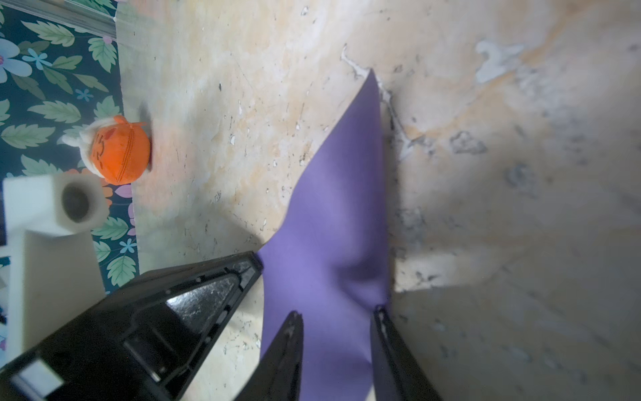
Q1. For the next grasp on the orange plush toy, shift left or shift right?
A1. I'm going with left.

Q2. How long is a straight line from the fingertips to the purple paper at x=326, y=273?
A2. I estimate 2.3 cm.

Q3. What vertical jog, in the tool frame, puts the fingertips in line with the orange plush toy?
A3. About 0.7 cm up.

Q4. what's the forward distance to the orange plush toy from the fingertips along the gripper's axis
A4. Approx. 24.1 cm.

